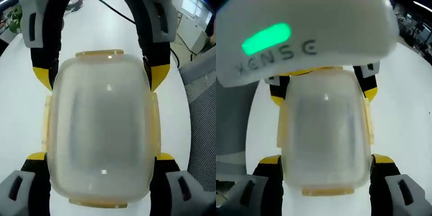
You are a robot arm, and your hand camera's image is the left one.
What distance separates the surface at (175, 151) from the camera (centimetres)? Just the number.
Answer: 13.1
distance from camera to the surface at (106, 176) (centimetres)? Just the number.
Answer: 12.9
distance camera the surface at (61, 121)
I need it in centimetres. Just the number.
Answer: 14.2
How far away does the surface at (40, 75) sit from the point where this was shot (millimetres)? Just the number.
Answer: 75
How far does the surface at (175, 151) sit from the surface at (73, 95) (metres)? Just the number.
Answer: 0.208
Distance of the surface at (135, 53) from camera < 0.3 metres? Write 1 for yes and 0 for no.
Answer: 1
